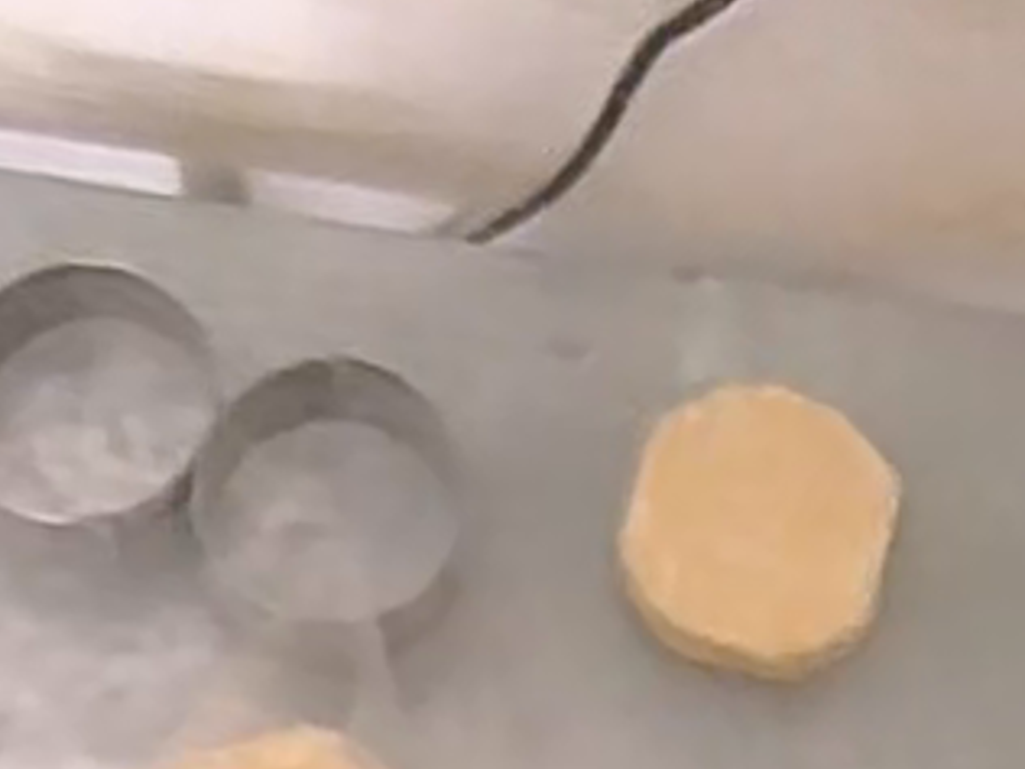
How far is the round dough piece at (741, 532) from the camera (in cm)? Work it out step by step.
Edges: (758, 383), (759, 677)
Physical size: about 8.9 cm
Size in the image = sqrt((759 - 758)^2 + (677 - 383)^2) = 294 px
Focal length: about 2330 px
Distance = focal length * physical size / size in the image = 2330 * 8.9 / 294 = 70.5 cm
